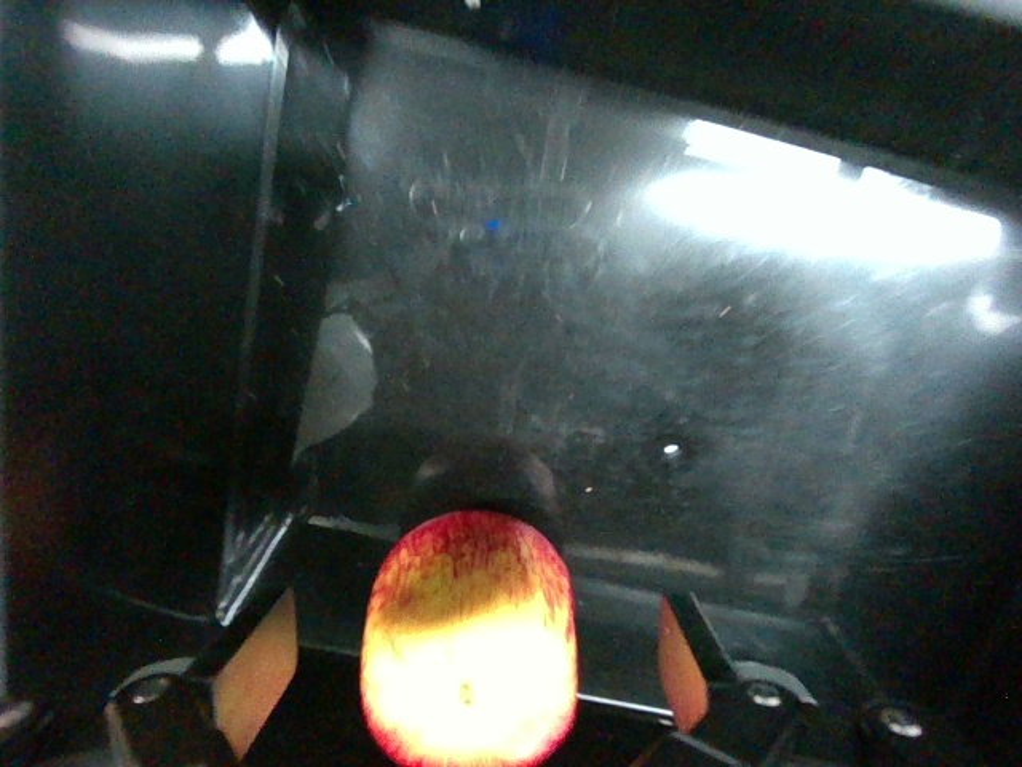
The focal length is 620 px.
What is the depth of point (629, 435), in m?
0.214
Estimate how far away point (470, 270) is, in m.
0.196
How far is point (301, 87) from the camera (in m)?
0.181
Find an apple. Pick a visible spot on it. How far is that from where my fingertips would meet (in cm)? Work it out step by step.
Where the fingertips would meet: pixel (477, 624), depth ≈ 16.4 cm
Apple: pixel (470, 647), depth ≈ 16.1 cm
Ahead = object depth - fingertip depth = 16.1 - 16.4 = -0.3 cm
Right of the fingertips ≈ -0.2 cm
Down from the fingertips ≈ 0.5 cm
Distance = √(ahead² + right² + down²) = √((-0.3)² + (-0.2)² + 0.5²) = 0.6 cm
